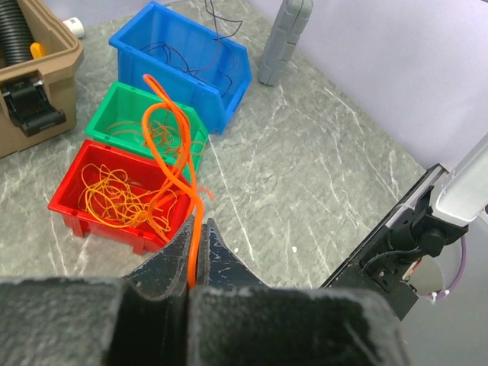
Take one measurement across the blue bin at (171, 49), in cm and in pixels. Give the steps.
True size ~ 24.9 cm
Opposite edges: (120, 29), (242, 98)
Size in the image = sqrt((242 - 120)**2 + (98 - 29)**2) = 140 px
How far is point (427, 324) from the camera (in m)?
0.560
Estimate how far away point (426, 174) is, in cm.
75.6
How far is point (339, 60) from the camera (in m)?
0.838
